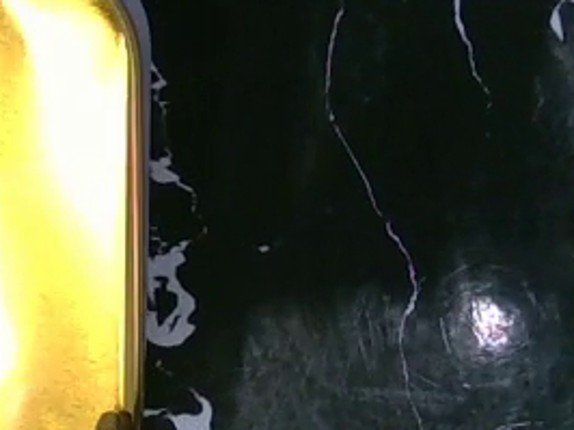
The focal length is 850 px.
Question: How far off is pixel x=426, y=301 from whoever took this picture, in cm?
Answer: 16.2

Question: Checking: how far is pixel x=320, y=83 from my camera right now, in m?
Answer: 0.151

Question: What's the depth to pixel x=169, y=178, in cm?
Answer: 16.0

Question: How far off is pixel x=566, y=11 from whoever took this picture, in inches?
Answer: 5.6

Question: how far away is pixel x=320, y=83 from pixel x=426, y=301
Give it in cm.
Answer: 4.5

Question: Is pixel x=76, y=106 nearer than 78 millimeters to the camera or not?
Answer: no

